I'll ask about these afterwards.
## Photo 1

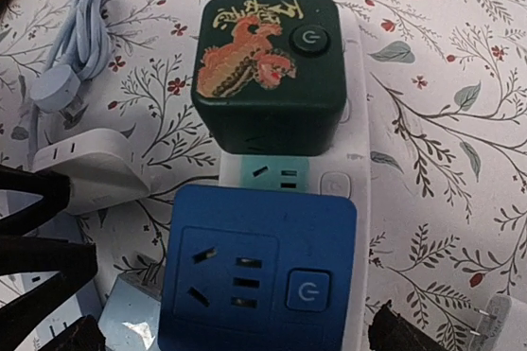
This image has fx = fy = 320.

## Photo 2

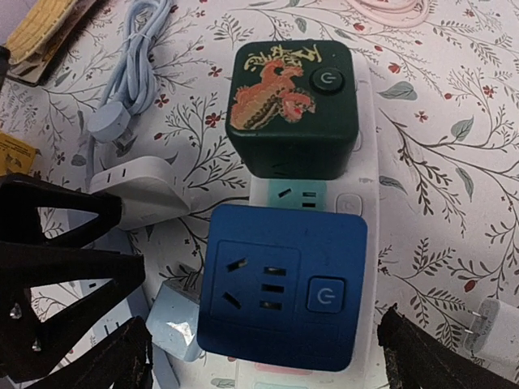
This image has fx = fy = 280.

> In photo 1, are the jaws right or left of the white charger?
left
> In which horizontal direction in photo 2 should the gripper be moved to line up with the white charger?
right
